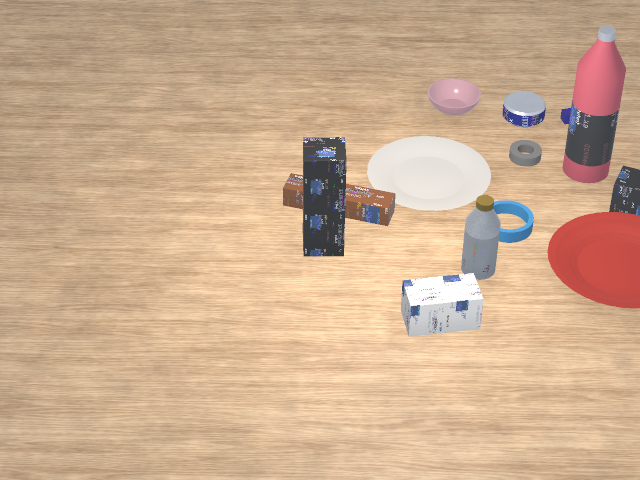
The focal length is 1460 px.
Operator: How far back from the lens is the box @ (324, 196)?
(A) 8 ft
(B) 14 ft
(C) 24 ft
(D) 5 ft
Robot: A
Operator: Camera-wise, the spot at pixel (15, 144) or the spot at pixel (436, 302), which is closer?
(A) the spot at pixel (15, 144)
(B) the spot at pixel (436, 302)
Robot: B
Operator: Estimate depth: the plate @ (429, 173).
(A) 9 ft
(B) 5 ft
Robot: A
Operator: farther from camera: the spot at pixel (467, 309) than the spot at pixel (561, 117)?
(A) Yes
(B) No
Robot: B
